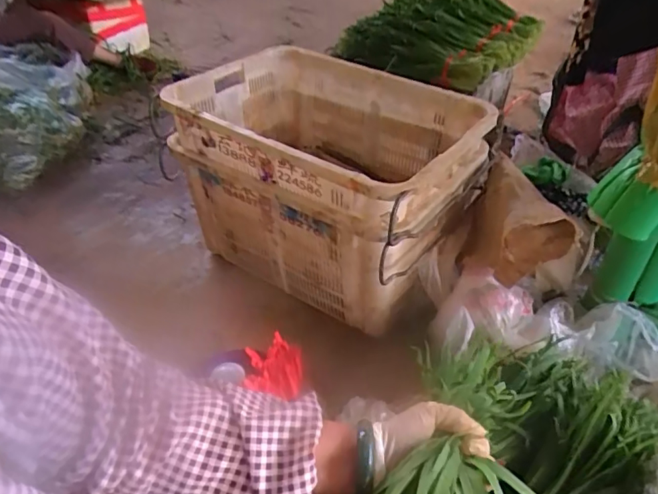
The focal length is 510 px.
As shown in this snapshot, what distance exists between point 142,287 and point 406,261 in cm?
79.4

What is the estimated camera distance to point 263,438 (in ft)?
1.34

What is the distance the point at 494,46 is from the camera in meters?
1.48

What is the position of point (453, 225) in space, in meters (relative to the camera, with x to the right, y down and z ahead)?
(0.264, -0.046, 1.096)

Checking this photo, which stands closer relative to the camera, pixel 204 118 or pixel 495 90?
pixel 204 118

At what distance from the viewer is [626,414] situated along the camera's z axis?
2.557 ft

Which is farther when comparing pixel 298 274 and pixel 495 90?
pixel 495 90

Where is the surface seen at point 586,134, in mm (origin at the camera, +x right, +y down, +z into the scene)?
(678, -297, 1358)

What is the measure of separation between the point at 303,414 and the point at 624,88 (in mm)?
1209

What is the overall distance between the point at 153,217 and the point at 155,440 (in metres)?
1.31

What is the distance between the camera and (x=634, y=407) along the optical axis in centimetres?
78.3

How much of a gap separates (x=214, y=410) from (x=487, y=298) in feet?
2.37

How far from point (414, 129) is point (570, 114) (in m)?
0.47

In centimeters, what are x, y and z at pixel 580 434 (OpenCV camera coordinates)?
(38.1, 28.5, 78.1)

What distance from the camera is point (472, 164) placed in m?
1.10

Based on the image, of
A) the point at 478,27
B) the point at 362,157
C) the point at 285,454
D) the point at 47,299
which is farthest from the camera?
the point at 478,27

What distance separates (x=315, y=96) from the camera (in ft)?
4.43

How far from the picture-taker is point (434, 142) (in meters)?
1.21

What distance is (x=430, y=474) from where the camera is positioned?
1.316ft

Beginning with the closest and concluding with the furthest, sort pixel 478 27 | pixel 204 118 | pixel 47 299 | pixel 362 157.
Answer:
pixel 47 299, pixel 204 118, pixel 362 157, pixel 478 27

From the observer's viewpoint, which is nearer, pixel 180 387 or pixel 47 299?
pixel 47 299

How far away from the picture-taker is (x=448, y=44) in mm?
1503

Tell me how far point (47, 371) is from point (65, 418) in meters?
0.05
